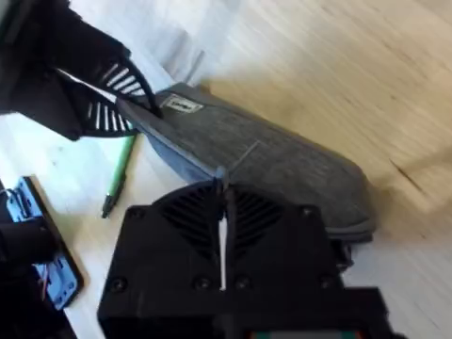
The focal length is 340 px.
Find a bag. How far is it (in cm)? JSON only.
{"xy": [292, 169], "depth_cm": 23.6}
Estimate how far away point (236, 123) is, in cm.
27.6
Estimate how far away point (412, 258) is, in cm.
25.2
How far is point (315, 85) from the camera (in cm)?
29.0
